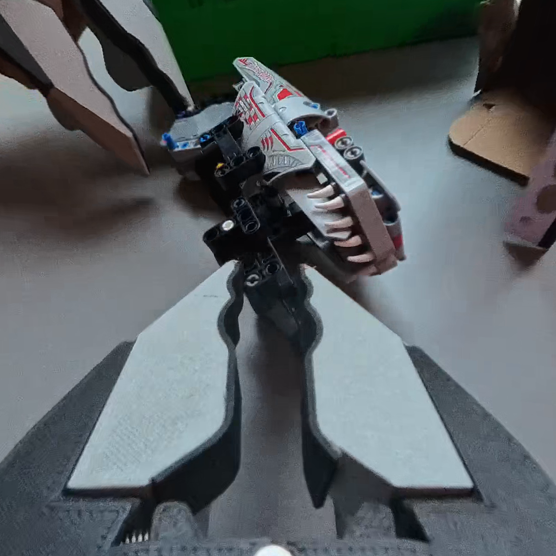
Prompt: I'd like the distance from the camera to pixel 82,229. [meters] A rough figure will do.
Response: approximately 0.25 m

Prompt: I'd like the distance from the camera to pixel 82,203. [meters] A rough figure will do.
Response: approximately 0.26 m

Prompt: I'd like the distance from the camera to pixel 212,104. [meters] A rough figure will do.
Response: approximately 0.24 m

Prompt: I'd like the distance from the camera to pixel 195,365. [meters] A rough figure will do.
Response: approximately 0.09 m

